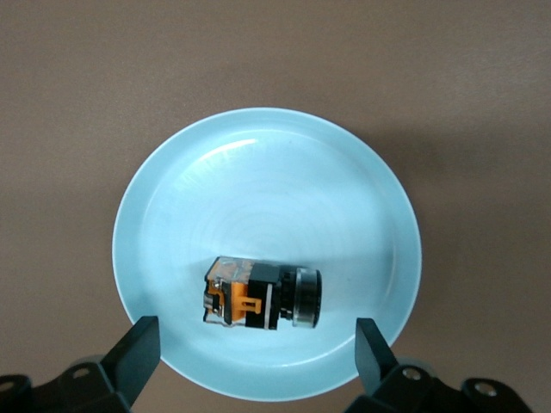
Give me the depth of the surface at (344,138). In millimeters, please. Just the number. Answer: 186
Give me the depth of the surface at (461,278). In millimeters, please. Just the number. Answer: 216
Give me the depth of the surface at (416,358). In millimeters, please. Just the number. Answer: 229
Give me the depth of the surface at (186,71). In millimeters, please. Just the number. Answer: 199
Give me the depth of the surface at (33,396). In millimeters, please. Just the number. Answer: 99
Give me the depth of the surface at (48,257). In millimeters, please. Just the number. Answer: 228
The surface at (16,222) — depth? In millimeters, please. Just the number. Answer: 224
